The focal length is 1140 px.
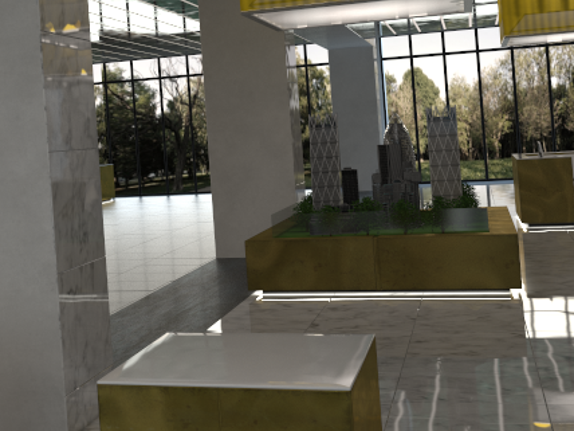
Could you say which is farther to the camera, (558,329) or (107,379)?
(558,329)

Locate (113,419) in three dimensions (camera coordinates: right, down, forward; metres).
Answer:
(-0.91, 1.08, 6.10)

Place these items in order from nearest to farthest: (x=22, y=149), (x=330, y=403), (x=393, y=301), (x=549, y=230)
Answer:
(x=330, y=403) < (x=22, y=149) < (x=393, y=301) < (x=549, y=230)

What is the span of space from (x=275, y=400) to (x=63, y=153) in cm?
428

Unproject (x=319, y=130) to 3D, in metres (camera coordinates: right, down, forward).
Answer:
(0.50, -1.39, 19.55)

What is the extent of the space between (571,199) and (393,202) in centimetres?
870

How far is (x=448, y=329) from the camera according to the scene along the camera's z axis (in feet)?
47.3

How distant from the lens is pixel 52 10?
31.1ft

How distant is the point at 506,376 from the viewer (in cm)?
1178

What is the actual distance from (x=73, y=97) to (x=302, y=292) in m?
8.37

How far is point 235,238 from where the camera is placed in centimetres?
2314

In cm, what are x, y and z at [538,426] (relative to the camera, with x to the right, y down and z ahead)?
(184, 161, 992)

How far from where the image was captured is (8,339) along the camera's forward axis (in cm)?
941

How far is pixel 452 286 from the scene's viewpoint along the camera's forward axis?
17106 mm

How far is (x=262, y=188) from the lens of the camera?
23.0 meters

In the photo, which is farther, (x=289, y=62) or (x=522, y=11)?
(x=522, y=11)

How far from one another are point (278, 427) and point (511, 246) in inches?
448

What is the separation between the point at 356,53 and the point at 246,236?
2293 centimetres

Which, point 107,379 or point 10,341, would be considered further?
point 10,341

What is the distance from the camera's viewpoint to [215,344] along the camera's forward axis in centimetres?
714

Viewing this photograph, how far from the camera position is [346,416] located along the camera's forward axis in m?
5.93

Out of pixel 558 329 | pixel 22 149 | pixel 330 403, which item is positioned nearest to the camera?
pixel 330 403

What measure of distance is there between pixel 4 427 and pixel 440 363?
480cm
